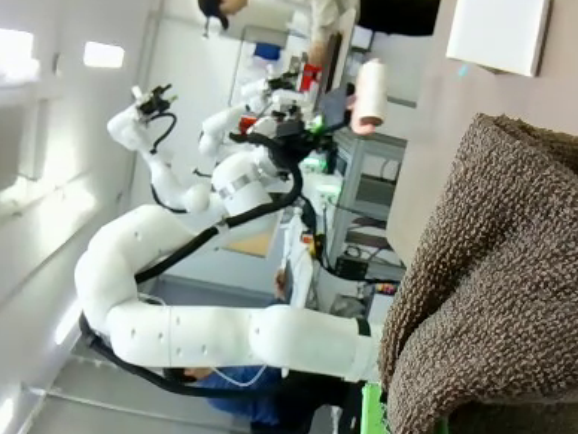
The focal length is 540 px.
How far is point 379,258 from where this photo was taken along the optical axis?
249.8cm

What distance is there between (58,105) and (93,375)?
220.7 centimetres

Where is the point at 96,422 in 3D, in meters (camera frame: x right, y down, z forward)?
(-1.438, 1.499, 3.652)

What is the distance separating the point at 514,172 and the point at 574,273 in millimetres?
27

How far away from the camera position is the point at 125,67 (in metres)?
4.794

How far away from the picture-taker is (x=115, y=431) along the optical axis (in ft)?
11.905

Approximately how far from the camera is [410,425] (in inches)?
4.44

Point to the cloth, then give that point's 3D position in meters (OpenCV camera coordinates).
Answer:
(529,273), at (0.052, 0.012, 0.110)

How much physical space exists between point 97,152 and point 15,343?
1841mm

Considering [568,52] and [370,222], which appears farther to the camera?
[370,222]

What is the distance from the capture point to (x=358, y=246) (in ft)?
8.190

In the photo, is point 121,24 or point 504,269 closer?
point 504,269

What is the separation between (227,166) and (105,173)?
390.1cm

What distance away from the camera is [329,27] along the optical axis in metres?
2.254

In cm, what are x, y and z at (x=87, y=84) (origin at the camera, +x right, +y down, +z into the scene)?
(-157.1, -105.3, 398.4)

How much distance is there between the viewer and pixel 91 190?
445.3 cm

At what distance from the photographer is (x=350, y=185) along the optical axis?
2.330 m
